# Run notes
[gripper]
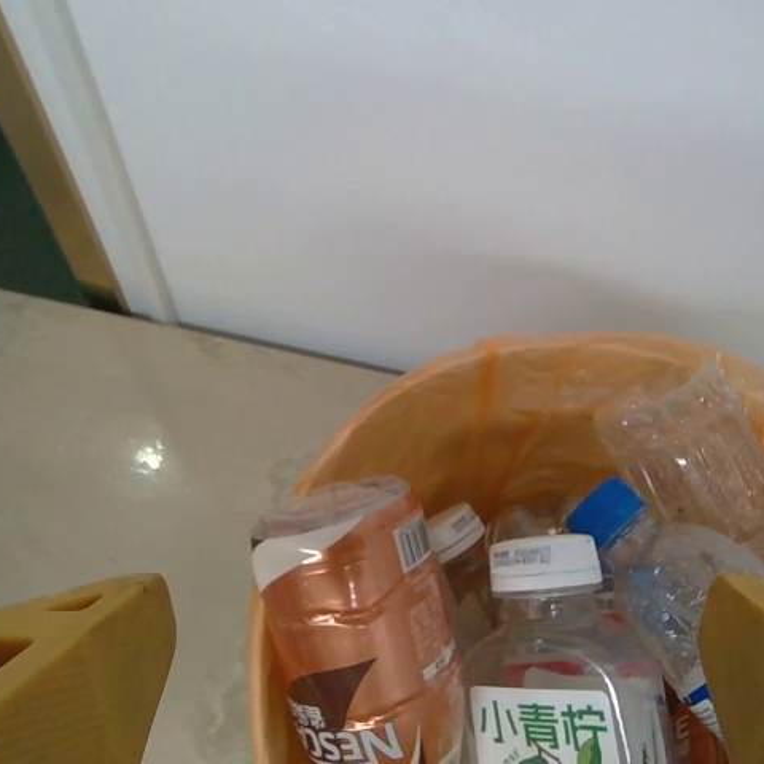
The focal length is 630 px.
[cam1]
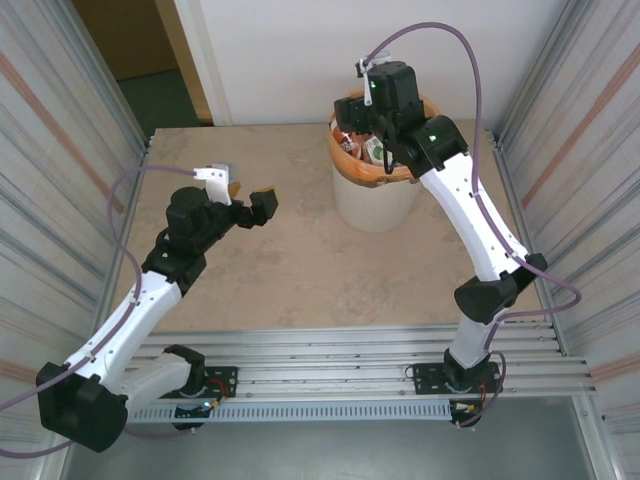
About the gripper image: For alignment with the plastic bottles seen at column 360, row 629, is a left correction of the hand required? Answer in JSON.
{"estimate": true}

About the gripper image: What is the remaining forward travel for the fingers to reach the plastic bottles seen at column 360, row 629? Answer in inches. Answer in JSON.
{"estimate_in": 2.4}

